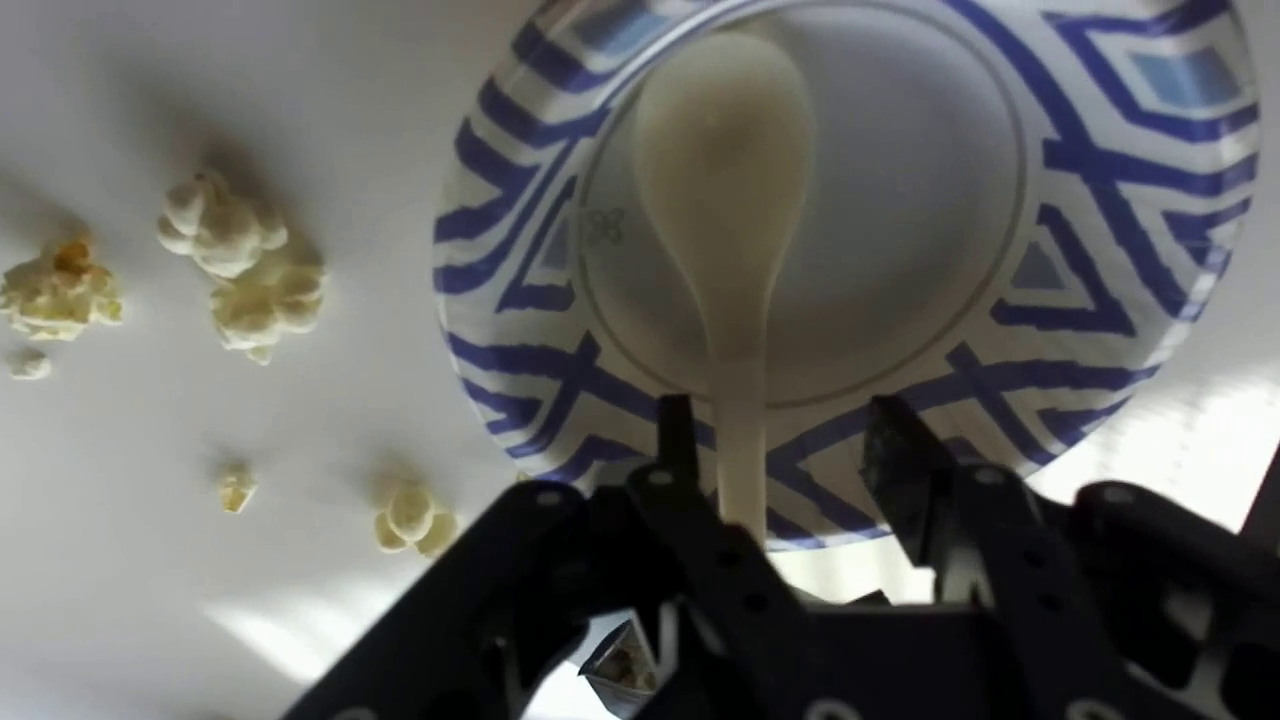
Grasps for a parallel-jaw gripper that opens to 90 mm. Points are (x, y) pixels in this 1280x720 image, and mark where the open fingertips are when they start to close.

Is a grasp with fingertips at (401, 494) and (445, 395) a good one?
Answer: No

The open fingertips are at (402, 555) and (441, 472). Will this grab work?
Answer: Yes

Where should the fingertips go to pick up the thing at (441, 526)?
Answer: [[398, 559], [425, 463]]

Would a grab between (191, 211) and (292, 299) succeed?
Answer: No

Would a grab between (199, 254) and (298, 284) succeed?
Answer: No

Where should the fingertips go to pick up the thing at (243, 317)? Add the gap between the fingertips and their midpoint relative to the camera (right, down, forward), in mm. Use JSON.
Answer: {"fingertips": [[126, 229], [362, 305]], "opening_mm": 47, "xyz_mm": [-85, -20, 159]}

